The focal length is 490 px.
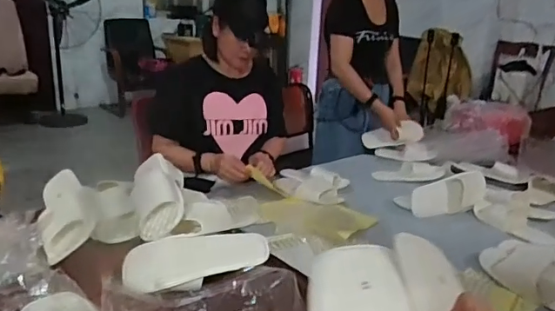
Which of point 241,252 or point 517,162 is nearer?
point 241,252

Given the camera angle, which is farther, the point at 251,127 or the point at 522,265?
the point at 251,127

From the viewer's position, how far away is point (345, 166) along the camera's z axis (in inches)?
69.62

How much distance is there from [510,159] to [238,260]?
5.605 ft

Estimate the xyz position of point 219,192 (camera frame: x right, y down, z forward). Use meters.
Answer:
(-0.194, 0.124, 1.623)

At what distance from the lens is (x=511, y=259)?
110.5 centimetres

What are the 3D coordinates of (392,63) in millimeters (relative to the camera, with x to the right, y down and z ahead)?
(538, -429, 2265)

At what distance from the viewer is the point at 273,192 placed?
143.1 cm

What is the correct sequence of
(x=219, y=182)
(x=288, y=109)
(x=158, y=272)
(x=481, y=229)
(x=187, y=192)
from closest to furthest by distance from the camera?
(x=158, y=272)
(x=187, y=192)
(x=481, y=229)
(x=219, y=182)
(x=288, y=109)

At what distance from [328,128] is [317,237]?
1.05 m

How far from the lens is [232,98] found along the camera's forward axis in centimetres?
164.5

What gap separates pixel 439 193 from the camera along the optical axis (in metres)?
1.41

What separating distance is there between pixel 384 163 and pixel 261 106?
494 mm

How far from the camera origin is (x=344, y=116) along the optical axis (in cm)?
211.9

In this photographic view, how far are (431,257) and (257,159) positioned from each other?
3.358 ft

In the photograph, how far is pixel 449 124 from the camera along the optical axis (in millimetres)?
2379

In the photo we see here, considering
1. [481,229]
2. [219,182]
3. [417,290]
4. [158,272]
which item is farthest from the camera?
[219,182]

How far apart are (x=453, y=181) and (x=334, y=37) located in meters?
0.90

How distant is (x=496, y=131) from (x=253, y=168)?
1371mm

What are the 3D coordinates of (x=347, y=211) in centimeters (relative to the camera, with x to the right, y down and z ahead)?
(18.6, 14.9, 128.7)

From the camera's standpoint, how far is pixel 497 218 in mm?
1406

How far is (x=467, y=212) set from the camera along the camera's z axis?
1.46 m

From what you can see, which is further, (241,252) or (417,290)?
(241,252)
